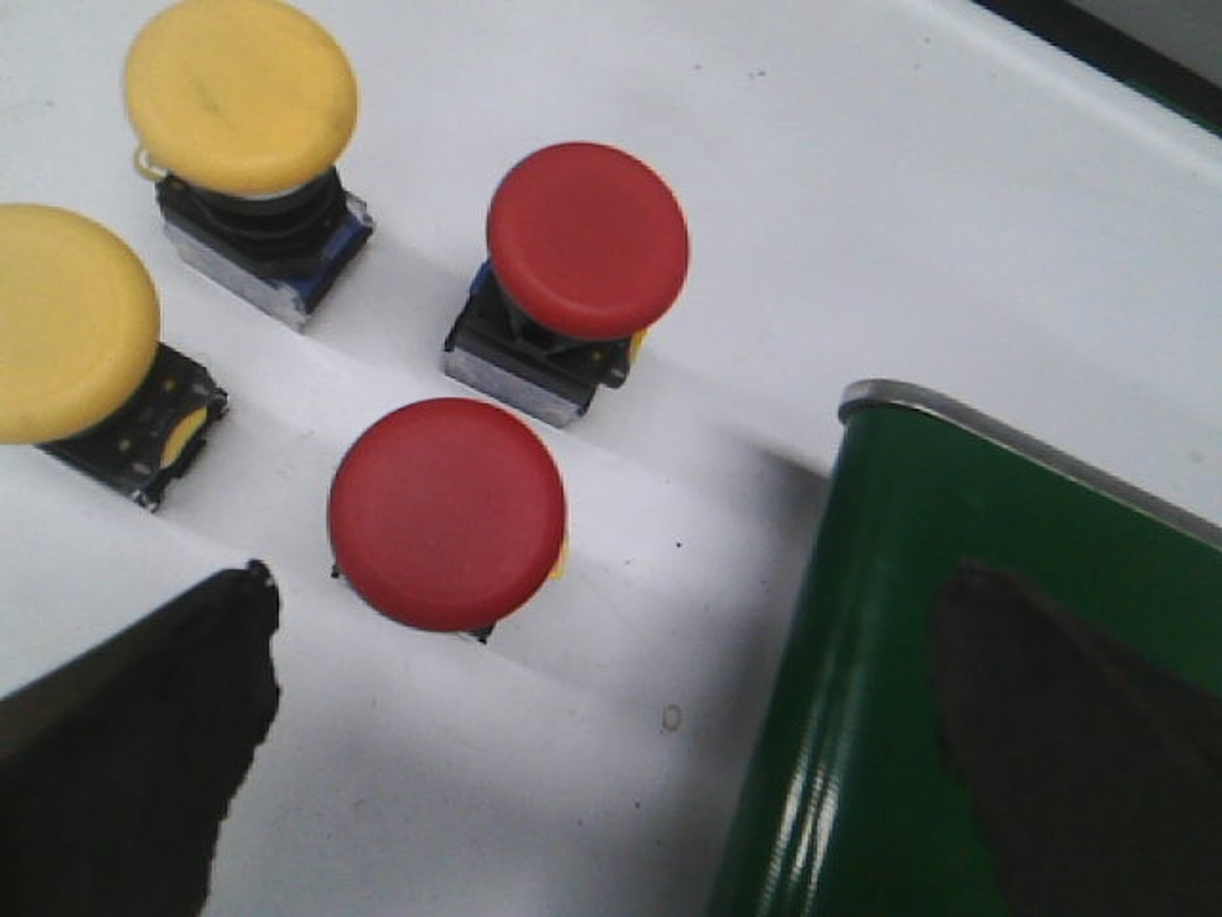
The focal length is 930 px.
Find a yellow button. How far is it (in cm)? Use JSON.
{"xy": [79, 297], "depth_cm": 14.6}
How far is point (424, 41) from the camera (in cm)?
25.6
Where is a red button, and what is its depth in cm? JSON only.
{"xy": [447, 491], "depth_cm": 15.2}
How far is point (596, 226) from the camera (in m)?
0.172
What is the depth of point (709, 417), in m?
0.250
